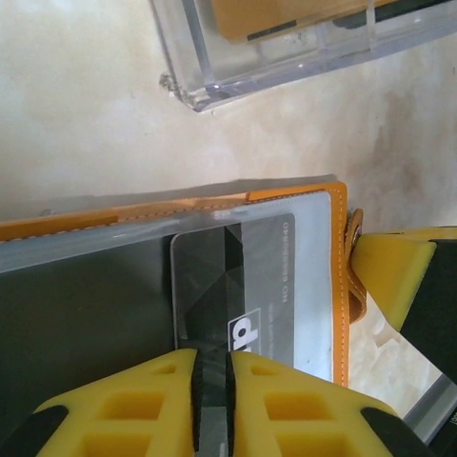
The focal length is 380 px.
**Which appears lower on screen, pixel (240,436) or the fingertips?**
pixel (240,436)

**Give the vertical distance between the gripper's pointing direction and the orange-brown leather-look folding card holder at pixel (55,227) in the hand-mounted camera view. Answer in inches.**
up 1.5 in

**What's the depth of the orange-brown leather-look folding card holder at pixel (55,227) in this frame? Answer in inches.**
~3.2 in

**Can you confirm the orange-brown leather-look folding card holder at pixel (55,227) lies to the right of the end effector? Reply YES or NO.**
NO

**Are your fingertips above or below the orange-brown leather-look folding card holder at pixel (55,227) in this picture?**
below

